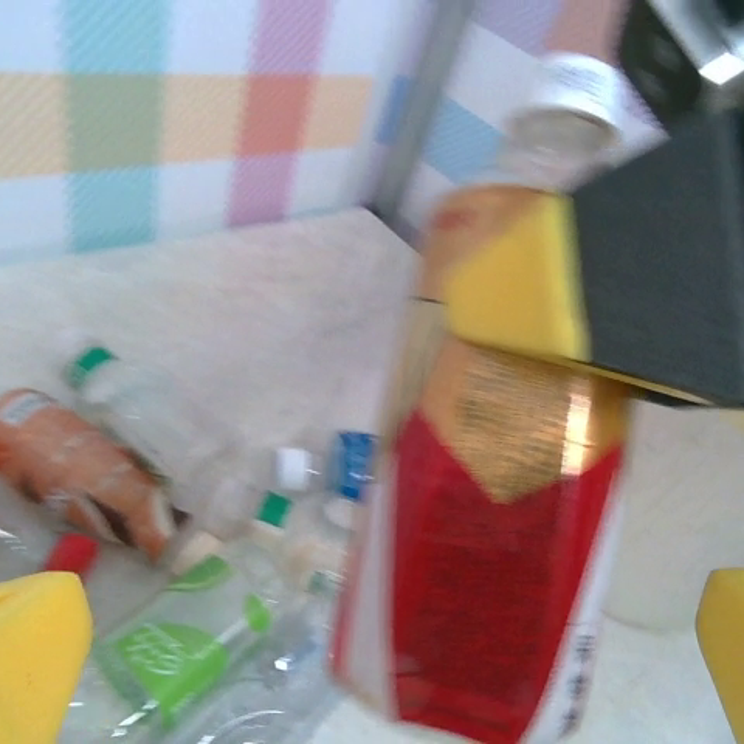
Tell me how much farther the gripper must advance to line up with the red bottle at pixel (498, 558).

Something like 3.8 centimetres.

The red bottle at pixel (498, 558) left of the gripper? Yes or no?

No.

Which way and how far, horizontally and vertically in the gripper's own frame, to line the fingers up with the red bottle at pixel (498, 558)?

The gripper should go 2.5 centimetres to the right and 2.7 centimetres down.

